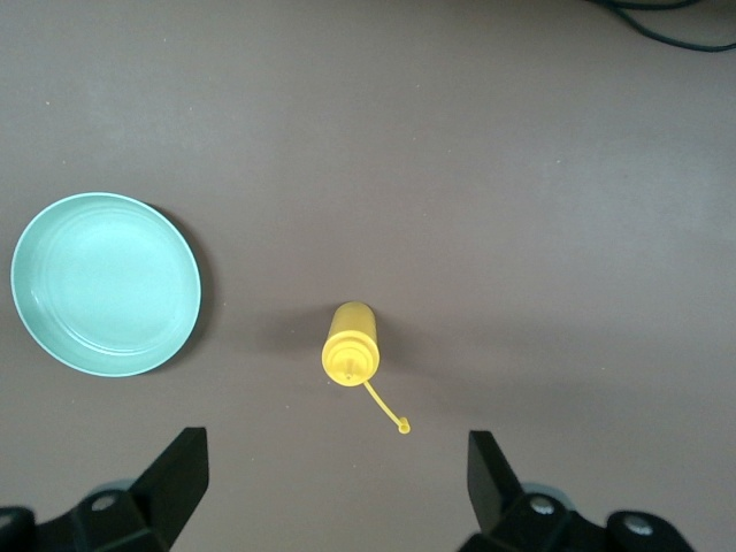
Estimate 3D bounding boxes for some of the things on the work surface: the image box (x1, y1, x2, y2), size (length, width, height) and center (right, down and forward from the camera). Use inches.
1. yellow squeeze bottle: [322, 301, 411, 434], [3.8, 1.9, 5.9], [-0.2, 3.0, 17.0] in
2. turquoise plate: [12, 193, 201, 377], [7.6, 7.4, 0.9], [-11.0, 0.4, 19.0] in

